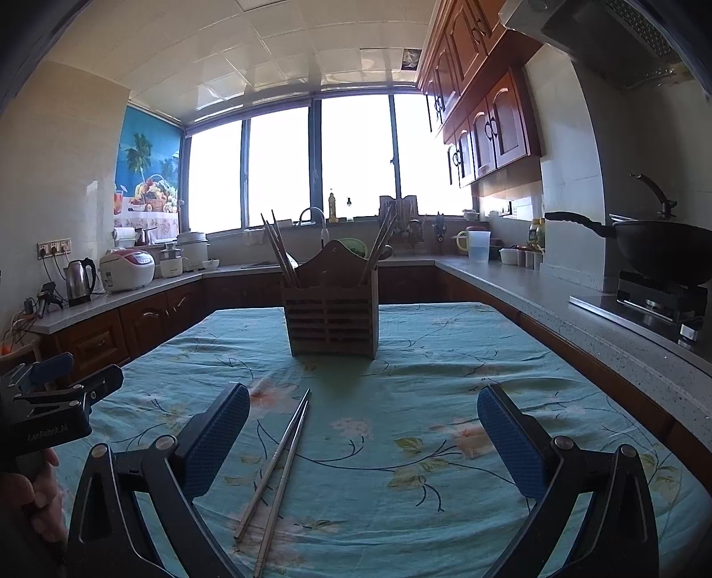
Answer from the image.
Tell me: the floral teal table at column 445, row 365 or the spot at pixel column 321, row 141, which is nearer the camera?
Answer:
I'd say the floral teal table at column 445, row 365.
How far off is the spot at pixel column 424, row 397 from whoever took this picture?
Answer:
It's roughly 289 mm from the lens.
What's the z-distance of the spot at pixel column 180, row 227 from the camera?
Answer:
Depth: 2045 mm.
